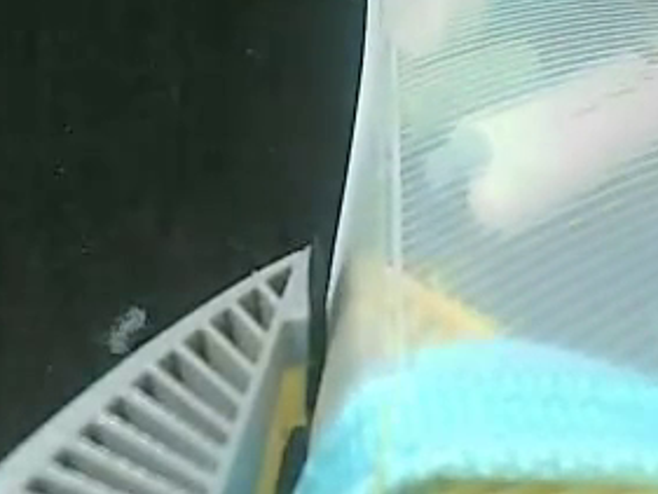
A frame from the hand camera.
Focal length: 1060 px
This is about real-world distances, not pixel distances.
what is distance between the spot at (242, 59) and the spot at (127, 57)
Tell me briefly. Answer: 30 millimetres or so.
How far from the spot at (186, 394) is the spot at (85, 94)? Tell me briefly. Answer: Straight line: 183 millimetres.
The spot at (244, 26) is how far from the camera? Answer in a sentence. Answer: It's about 281 millimetres away.
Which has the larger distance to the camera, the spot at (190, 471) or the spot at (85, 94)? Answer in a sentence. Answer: The spot at (85, 94) sits farther back.
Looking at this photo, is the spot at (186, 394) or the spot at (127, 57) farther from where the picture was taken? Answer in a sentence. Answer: The spot at (127, 57) is further away.
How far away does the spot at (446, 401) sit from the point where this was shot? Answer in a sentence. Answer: The depth is 100 millimetres.
